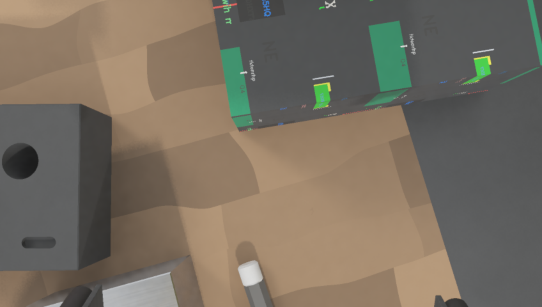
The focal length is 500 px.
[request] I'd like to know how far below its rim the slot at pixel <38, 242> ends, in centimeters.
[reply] 0.3 centimetres
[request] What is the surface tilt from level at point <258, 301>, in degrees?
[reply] 0°
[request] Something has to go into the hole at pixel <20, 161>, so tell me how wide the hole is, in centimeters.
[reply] 1.6 centimetres
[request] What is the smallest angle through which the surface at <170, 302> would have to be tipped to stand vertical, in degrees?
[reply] 90°
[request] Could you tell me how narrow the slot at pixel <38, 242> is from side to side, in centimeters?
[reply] 0.5 centimetres
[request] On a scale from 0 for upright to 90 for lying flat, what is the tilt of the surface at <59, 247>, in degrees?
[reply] 90°
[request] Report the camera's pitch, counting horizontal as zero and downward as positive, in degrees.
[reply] 86°
